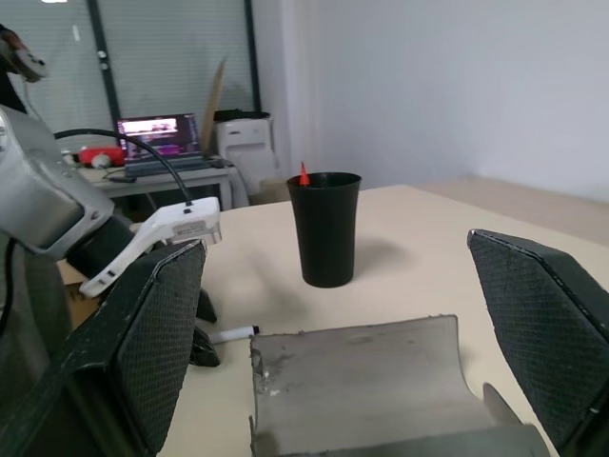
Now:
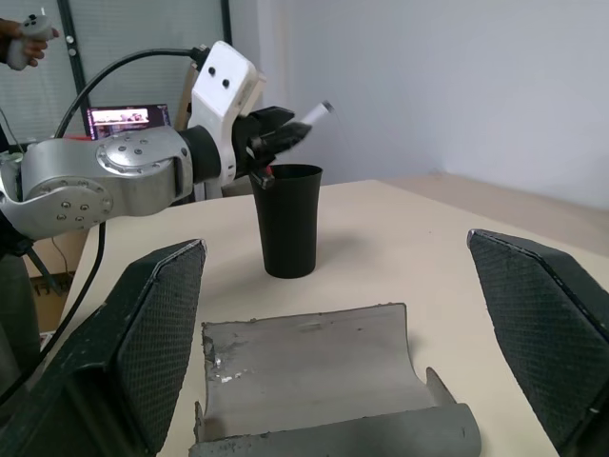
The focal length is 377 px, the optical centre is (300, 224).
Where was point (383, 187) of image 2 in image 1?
[414, 192]
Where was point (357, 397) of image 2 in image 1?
[410, 413]
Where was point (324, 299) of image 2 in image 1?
[365, 309]
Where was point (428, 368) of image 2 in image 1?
[486, 384]
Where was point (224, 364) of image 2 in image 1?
[272, 377]
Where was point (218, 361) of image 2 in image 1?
[266, 374]
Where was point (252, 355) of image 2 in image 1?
[301, 368]
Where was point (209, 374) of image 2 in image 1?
[258, 387]
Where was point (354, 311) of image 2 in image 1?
[404, 324]
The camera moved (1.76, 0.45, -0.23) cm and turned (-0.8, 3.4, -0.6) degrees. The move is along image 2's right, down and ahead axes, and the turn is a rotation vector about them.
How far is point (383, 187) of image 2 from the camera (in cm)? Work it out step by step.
In image 1: (414, 192)
Lens distortion: small
Without the rotation = (414, 192) rotated by (0.8, -3.4, 0.6) degrees = (390, 188)
Parallax in x = 390 - 383 = 7 px, too small to triangulate
Estimated depth ≈ 79.9 cm
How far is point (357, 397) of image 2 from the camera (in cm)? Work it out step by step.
In image 1: (410, 413)
Lens distortion: small
Without the rotation = (410, 413) rotated by (0.8, -3.4, 0.6) degrees = (384, 405)
Parallax in x = 384 - 357 = 27 px
Pixels from centre = 384 - 300 = 84 px
Depth = (focal length * move right - pixels from centre * move ahead) / parallax = (377 * 1.76 - 84 * (-0.23)) / 27 = (663.52 - (-19.32)) / 27 = 682.84 / 27 = 25.3 cm
